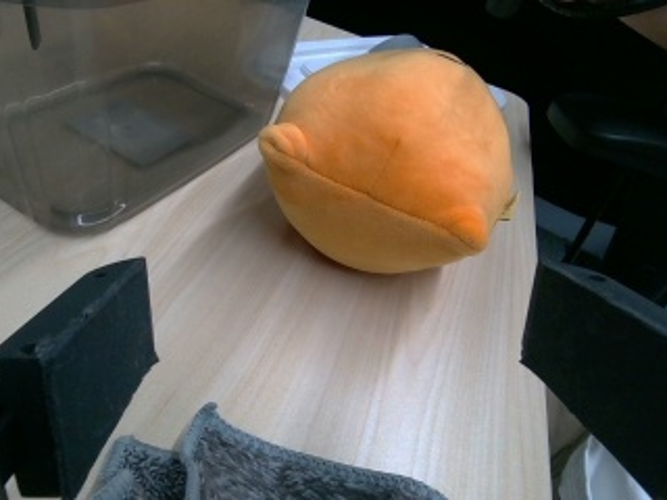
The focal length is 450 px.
> How wide must the gripper open to fit around the orange plush at (384, 142) (cm)? No need to be exact.
12 centimetres
> Identify whichever of the grey fuzzy cloth at (228, 465) and the orange plush at (384, 142) lies farther from the camera.
The orange plush
